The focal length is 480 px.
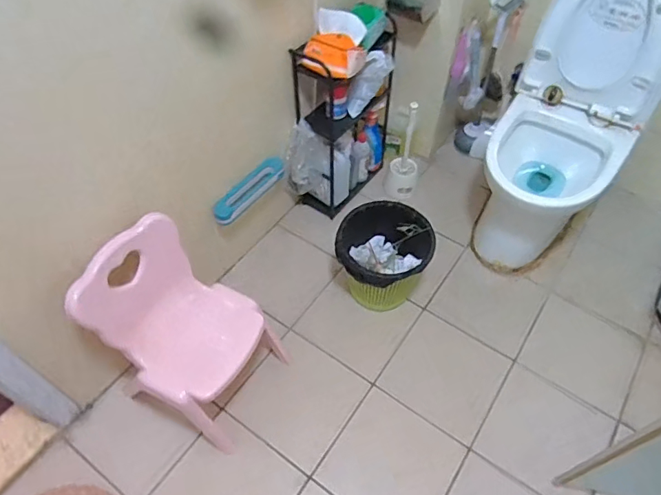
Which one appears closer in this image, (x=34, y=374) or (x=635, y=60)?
(x=34, y=374)

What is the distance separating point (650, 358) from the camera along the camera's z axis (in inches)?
56.85

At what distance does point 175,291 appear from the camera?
47.08 inches

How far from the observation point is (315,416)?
1336 millimetres

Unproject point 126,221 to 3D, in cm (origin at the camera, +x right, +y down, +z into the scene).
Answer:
(-49.7, -6.3, 117.9)

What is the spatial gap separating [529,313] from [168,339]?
3.609 feet

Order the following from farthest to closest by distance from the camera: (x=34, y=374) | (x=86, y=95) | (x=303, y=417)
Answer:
(x=303, y=417), (x=34, y=374), (x=86, y=95)

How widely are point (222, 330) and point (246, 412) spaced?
275mm

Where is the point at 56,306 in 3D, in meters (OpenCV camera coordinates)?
(-0.613, 0.133, 1.085)

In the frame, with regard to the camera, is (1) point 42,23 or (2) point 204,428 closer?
(1) point 42,23

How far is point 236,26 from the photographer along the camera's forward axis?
4.098 feet

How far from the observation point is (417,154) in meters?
1.83

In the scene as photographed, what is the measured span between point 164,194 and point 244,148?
11.92 inches

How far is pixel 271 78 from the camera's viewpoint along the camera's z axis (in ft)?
4.61

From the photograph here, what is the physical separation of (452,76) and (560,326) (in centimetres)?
93.1

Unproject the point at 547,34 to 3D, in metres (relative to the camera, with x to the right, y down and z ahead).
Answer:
(0.651, -0.642, 1.456)

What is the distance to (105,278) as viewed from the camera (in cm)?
106.5

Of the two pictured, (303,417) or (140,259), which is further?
(303,417)

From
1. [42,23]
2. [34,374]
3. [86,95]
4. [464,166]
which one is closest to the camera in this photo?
[42,23]

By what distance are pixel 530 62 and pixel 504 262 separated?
25.40 inches

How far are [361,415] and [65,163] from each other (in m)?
0.96

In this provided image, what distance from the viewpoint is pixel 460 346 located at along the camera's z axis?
1.51 meters

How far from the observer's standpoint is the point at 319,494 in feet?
4.00
